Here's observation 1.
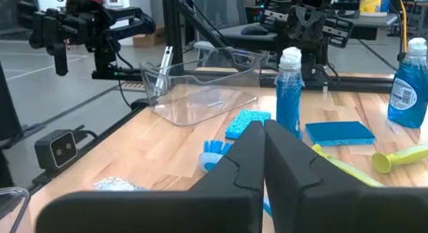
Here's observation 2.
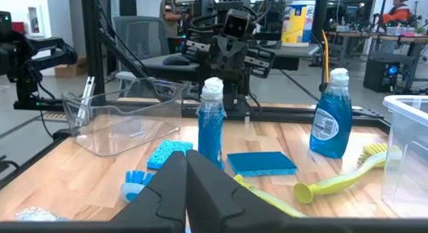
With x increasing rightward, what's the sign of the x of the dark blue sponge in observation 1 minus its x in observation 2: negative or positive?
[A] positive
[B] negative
A
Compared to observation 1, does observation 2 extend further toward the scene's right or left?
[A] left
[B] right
B
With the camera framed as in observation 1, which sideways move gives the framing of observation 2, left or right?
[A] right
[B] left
A
